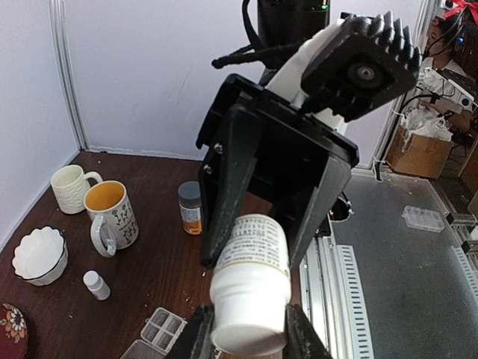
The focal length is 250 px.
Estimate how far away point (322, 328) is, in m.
0.377
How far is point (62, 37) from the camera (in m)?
0.533
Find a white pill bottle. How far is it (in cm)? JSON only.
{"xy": [249, 293], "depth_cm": 8.3}
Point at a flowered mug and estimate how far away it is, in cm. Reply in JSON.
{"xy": [115, 231], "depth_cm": 42.8}
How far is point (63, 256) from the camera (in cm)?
39.2
